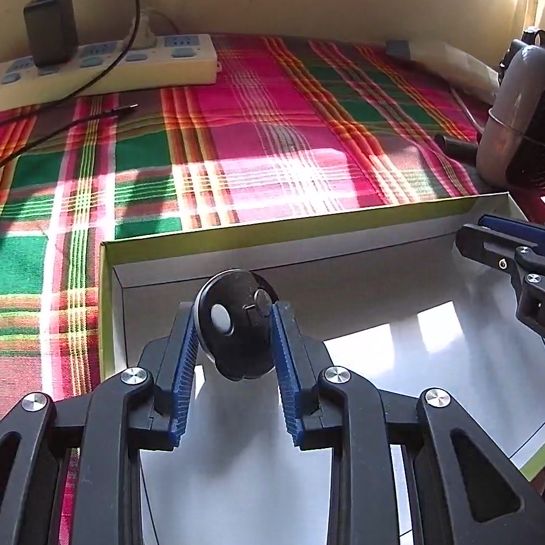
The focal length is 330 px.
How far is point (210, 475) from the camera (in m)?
0.099
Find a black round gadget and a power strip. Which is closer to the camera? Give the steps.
Black round gadget: at (232, 307), depth: about 11.5 cm
Power strip: at (181, 60), depth: about 25.8 cm
Compare the depths: 11.5 < 25.8
Answer: black round gadget
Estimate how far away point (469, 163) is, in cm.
24.0
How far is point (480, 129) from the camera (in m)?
0.296
